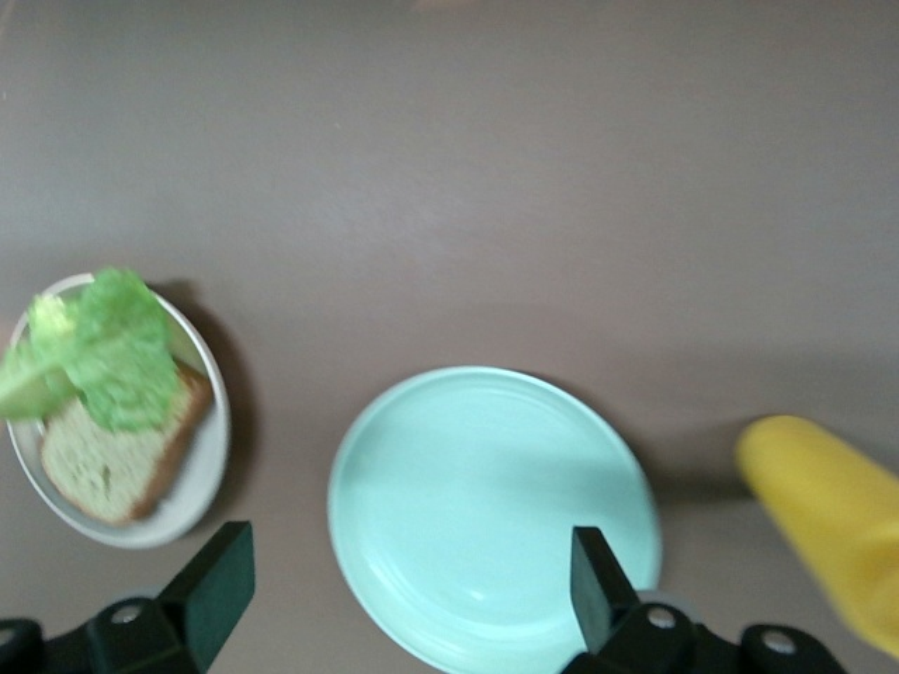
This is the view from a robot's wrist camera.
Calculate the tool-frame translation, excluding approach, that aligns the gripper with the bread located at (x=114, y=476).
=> 23.6cm left; 6.8cm down.
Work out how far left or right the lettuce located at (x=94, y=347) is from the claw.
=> 22.7cm left.
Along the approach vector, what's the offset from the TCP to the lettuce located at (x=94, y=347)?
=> 20.4cm.
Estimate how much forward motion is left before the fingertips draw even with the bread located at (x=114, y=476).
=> 22.8cm.
